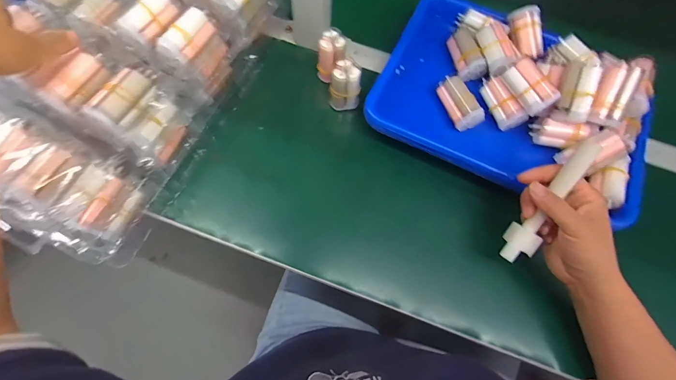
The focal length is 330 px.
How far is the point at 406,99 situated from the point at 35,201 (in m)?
0.425

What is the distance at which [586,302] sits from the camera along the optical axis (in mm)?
308

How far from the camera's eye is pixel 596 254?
292 mm

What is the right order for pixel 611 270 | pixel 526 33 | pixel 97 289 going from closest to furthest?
pixel 611 270 → pixel 526 33 → pixel 97 289

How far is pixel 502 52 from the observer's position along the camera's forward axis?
1.341 ft

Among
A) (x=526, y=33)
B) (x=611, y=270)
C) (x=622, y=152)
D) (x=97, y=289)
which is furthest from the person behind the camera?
(x=97, y=289)

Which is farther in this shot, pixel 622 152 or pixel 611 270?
pixel 622 152

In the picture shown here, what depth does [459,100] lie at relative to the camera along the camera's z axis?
1.318 ft

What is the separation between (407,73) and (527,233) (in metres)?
0.256

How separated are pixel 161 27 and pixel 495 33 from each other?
40.0 cm

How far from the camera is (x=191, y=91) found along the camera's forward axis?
1.231ft

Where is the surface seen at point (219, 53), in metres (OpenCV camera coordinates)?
(-0.145, -0.167, 0.399)

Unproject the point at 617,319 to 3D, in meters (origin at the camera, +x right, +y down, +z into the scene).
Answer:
(0.253, 0.117, 0.296)

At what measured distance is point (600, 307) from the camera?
0.301 m

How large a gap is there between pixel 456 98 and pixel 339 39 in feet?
0.533

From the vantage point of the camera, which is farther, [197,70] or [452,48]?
[452,48]

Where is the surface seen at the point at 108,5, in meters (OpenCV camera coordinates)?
(-0.291, -0.235, 0.416)

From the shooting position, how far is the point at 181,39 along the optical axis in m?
0.340

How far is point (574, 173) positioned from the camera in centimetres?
31.6

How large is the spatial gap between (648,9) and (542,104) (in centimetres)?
63.9

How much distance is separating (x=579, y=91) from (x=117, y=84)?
1.579 ft

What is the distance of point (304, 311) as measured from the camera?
20.40 inches

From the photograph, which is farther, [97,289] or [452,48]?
[97,289]
